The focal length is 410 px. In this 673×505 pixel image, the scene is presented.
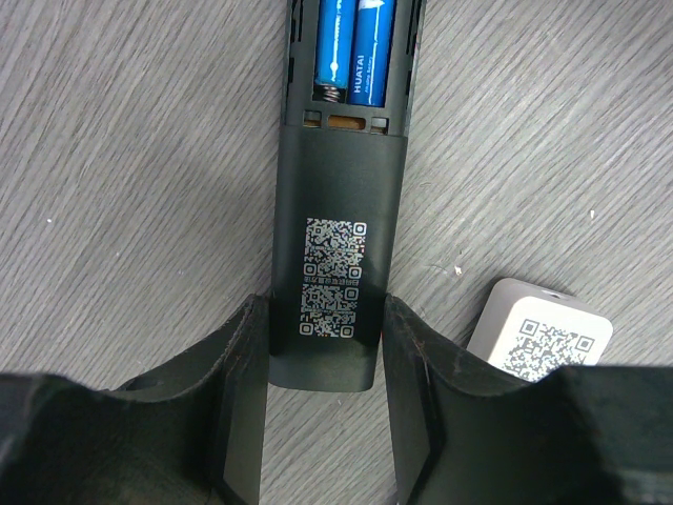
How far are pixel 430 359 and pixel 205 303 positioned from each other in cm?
9.4

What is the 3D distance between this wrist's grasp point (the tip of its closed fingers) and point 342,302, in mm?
16

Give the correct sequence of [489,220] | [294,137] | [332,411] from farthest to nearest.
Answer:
[332,411]
[489,220]
[294,137]

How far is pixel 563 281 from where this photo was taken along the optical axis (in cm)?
14.8

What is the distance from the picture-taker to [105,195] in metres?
0.141

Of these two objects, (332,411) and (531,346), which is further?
(332,411)

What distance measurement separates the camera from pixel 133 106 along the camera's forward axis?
0.133 meters

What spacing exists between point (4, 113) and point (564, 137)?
18.4cm

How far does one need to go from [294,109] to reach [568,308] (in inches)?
4.13

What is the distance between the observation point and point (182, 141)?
5.35 inches

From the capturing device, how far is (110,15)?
4.94 inches

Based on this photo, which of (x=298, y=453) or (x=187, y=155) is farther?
(x=298, y=453)

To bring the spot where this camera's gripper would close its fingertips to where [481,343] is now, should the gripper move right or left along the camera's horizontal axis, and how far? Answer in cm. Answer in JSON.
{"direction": "right", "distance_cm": 5.4}

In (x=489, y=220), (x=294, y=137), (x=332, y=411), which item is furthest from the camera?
(x=332, y=411)

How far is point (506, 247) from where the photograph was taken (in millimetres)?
145

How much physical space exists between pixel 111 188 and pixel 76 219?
0.018 metres

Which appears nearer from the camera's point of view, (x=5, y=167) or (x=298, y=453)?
(x=5, y=167)

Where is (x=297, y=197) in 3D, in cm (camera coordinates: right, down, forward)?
(-1.2, -1.7, 12.6)

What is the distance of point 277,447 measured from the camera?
17.0 centimetres

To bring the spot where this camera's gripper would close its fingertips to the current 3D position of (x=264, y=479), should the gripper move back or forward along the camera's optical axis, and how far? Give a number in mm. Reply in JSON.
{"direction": "forward", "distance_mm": 25}

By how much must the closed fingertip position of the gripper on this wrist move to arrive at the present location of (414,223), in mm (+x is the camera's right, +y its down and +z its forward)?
(30, -29, -6)

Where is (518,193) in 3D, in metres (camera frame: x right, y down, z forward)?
(0.062, -0.021, 0.140)

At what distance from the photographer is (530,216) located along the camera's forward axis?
0.142m

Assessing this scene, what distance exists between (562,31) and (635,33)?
0.023 m

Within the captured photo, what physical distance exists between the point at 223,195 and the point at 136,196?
0.030 meters

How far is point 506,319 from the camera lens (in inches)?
5.17

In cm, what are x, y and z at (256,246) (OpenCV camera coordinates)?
(-2.9, -0.3, 14.6)
